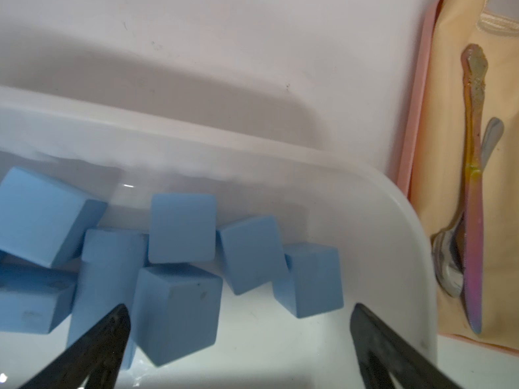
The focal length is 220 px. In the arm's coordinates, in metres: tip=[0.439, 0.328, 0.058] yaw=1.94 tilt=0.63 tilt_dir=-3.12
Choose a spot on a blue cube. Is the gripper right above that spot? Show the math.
Blue cube: pixel (181, 241)
Where the gripper would land: (224, 287)
Error right in the image ≈ -0.026 m
Error up in the image ≈ 0.028 m
Image right, in the arm's axes = (cos(yaw), sin(yaw)) = (cos(1.94), sin(1.94)) = (-0.361, 0.933)
Image up, in the arm's axes = (-sin(yaw), cos(yaw)) = (-0.933, -0.361)
Move = error right · image right + error up · image up = -0.026 · (-0.361, 0.933) + 0.028 · (-0.933, -0.361) = (-0.017, -0.034) m
Goal = tip + move = (0.439, 0.328) + (-0.017, -0.034) = (0.422, 0.294) m
Distance to move = √((-0.017)² + (-0.034)²) = 0.038 m
Lined up (within 0.02 m)? 0.038 ≥ 0.02, so no
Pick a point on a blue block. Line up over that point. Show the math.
Blue block: pixel (34, 220)
Where the gripper would land: (224, 287)
Error right in the image ≈ -0.083 m
Error up in the image ≈ 0.037 m
Image right, in the arm's axes = (cos(yaw), sin(yaw)) = (cos(1.94), sin(1.94)) = (-0.361, 0.933)
Image up, in the arm's axes = (-sin(yaw), cos(yaw)) = (-0.933, -0.361)
Move = error right · image right + error up · image up = -0.083 · (-0.361, 0.933) + 0.037 · (-0.933, -0.361) = (-0.005, -0.091) m
Goal = tip + move = (0.439, 0.328) + (-0.005, -0.091) = (0.434, 0.237) m
Distance to move = √((-0.005)² + (-0.091)²) = 0.091 m
Lined up already (within 0.02 m)? 0.091 ≥ 0.02, so no
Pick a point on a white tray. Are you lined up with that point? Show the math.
White tray: pixel (384, 248)
Where the gripper would land: (224, 287)
Error right in the image ≈ 0.069 m
Error up in the image ≈ 0.027 m
Image right, in the arm's axes = (cos(yaw), sin(yaw)) = (cos(1.94), sin(1.94)) = (-0.361, 0.933)
Image up, in the arm's axes = (-sin(yaw), cos(yaw)) = (-0.933, -0.361)
Move = error right · image right + error up · image up = 0.069 · (-0.361, 0.933) + 0.027 · (-0.933, -0.361) = (-0.050, 0.055) m
Goal = tip + move = (0.439, 0.328) + (-0.050, 0.055) = (0.389, 0.383) m
Distance to move = √((-0.050)² + 0.055²) = 0.074 m
Lined up (within 0.02 m)? 0.074 ≥ 0.02, so no
